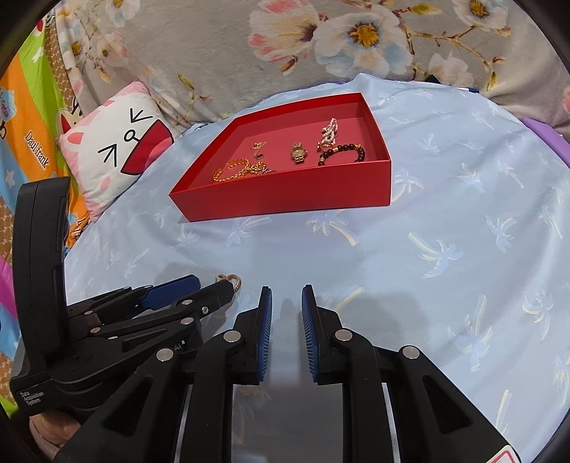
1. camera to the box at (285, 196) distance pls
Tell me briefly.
It's about 8.1 inches away.
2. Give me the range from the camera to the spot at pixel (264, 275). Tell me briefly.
Estimated at 7.1 inches.
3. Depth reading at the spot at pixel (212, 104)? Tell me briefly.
Roughly 20.8 inches.
